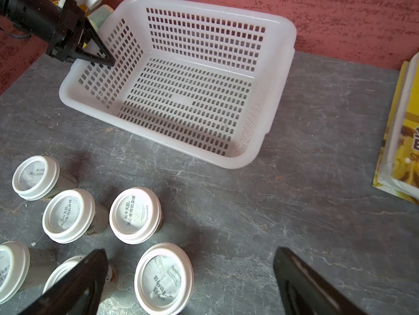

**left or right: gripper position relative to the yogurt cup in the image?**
right

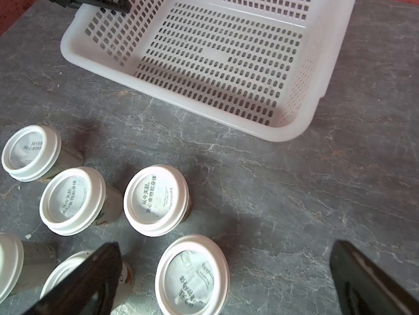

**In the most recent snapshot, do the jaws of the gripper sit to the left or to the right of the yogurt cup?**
right

